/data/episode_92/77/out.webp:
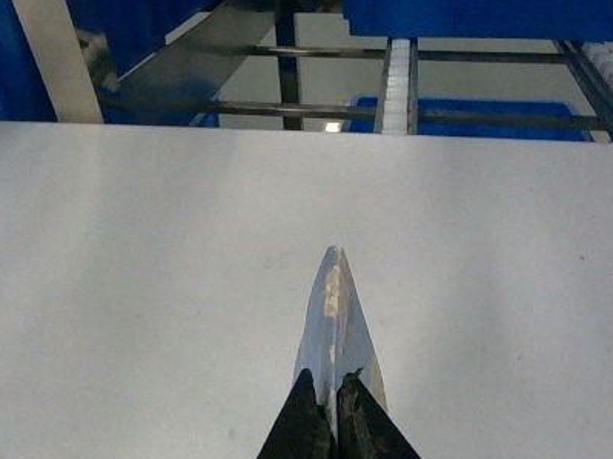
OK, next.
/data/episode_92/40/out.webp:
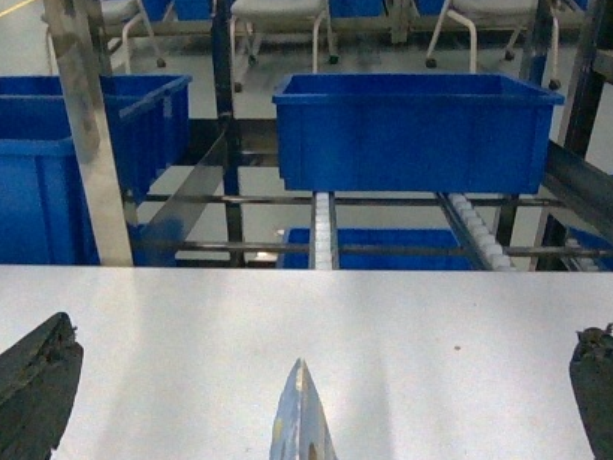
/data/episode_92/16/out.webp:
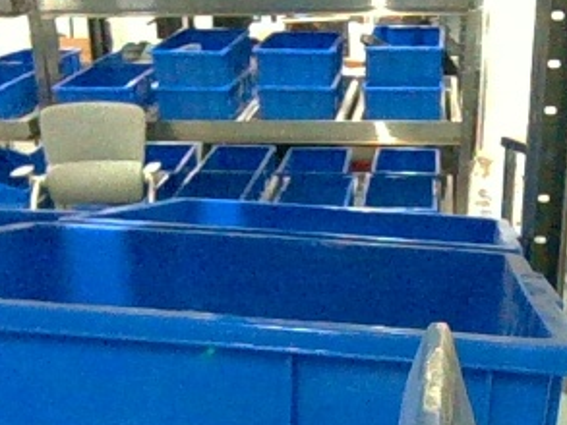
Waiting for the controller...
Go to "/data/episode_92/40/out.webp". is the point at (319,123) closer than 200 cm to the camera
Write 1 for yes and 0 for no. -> 1
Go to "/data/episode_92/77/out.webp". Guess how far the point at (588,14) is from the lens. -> 75.9 cm
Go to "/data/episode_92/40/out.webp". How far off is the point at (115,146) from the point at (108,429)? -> 26.9 cm
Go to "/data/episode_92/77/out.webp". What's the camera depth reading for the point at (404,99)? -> 62.7 cm
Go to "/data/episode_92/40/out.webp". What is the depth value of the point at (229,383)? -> 51.4 cm
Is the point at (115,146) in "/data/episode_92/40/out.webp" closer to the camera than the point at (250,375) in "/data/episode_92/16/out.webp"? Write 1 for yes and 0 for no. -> 0
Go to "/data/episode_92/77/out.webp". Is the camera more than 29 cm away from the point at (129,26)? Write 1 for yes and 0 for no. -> 1
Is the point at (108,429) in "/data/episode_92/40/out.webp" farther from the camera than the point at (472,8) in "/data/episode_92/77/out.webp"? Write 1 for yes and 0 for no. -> 0
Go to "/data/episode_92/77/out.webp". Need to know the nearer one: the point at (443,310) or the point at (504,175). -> The point at (443,310)
